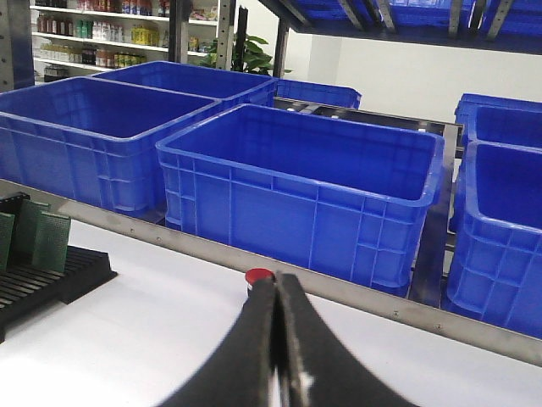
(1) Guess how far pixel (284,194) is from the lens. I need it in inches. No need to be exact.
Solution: Roughly 24 inches.
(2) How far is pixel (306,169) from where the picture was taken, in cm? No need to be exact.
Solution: Somewhere near 90 centimetres.
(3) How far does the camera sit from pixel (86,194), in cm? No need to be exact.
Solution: Roughly 78 centimetres from the viewpoint.
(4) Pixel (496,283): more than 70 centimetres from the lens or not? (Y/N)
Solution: N
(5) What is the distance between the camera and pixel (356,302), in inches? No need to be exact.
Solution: I'd estimate 24 inches.
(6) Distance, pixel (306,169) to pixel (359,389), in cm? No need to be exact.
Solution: 84 centimetres
